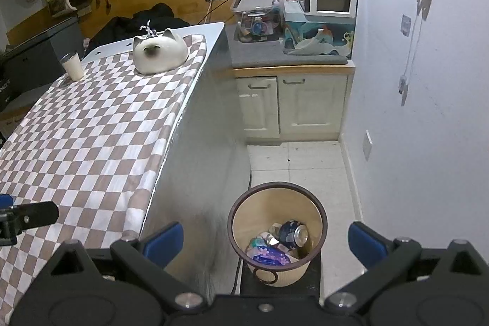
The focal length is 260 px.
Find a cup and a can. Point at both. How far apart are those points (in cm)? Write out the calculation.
Cup: at (71, 63), depth ~ 73.0 cm
Can: at (292, 234), depth ~ 75.7 cm
Gap across the image ~ 99.8 cm
Depth gap = 75.7 - 73.0 = 2.7 cm
Distance = sqrt(gap across the image**2 + depth gap**2) = sqrt(99.8**2 + 2.7**2) = 99.8 cm
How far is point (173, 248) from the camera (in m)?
0.12
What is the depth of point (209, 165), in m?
0.73
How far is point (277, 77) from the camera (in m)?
1.21
